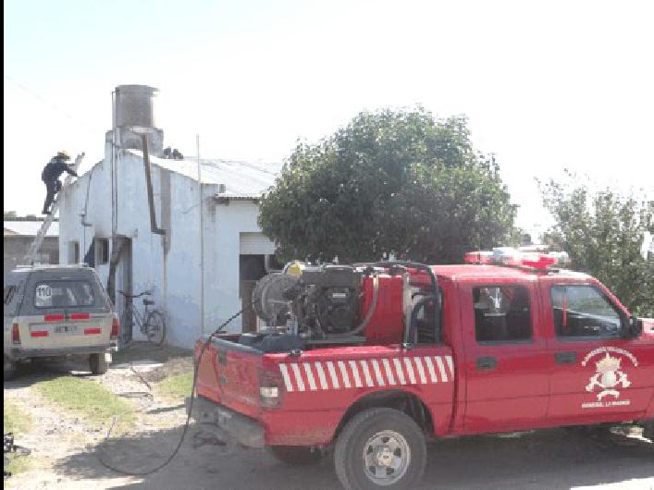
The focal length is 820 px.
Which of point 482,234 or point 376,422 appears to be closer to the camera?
point 376,422

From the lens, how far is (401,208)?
961 centimetres

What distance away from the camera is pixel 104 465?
7.50 metres

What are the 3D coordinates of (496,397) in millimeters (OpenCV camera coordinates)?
(1377, 1238, 6691)

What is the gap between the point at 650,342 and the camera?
724 centimetres

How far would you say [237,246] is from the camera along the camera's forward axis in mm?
15698

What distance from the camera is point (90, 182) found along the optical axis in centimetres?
2159

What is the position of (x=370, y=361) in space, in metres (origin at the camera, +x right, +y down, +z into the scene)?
(0.33, 0.89, 6.34)

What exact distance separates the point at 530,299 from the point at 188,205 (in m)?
10.3

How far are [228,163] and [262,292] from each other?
13085mm

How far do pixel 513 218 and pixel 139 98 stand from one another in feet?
38.6

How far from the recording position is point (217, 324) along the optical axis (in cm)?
1567

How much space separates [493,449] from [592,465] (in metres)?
0.96

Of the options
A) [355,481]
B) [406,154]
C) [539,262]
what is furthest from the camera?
[406,154]

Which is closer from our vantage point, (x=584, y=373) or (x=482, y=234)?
(x=584, y=373)

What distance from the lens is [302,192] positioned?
1028 cm

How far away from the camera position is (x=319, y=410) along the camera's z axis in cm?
618

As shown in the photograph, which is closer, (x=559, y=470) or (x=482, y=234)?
(x=559, y=470)

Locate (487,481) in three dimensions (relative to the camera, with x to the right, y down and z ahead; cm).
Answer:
(134, 198, 689)

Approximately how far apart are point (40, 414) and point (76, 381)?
2452 mm

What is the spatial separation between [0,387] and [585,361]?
4640 mm

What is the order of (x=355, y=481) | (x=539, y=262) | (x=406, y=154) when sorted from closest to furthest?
(x=355, y=481) < (x=539, y=262) < (x=406, y=154)

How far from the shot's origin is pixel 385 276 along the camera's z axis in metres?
7.11
